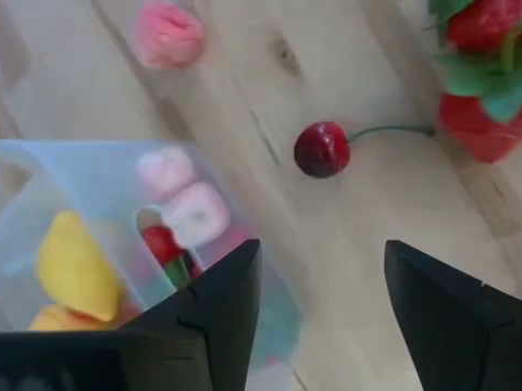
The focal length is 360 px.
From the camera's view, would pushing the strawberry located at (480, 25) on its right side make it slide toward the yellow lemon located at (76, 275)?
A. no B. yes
B
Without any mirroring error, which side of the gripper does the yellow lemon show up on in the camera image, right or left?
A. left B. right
A
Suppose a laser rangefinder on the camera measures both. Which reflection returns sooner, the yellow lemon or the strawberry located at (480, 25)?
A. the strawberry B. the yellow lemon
A
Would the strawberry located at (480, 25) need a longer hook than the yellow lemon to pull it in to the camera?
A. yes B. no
B
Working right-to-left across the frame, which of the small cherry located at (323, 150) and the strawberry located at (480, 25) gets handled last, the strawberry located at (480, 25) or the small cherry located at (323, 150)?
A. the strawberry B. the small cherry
B
